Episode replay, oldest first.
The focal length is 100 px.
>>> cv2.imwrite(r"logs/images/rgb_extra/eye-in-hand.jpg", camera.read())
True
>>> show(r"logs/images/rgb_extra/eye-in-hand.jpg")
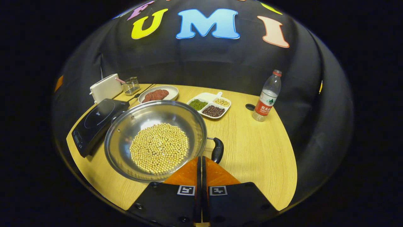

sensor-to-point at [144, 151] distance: 22.3 centimeters
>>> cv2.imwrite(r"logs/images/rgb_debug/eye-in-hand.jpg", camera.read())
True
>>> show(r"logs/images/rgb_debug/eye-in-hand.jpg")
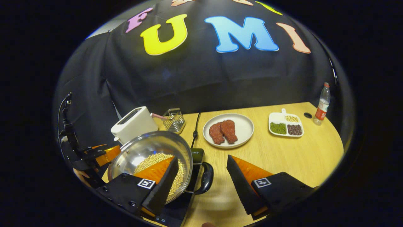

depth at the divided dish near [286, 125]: 31.4 centimeters
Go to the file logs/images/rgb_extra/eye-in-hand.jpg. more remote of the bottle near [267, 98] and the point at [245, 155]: the bottle near [267, 98]
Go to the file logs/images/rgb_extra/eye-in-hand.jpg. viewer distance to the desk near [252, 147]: 26.7 centimeters
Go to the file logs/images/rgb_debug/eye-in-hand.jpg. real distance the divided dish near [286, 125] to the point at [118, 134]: 68.0 centimeters
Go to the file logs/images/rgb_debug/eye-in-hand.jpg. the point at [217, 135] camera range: 37.4 centimeters
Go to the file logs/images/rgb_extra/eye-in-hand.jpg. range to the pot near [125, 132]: 24.0 centimeters
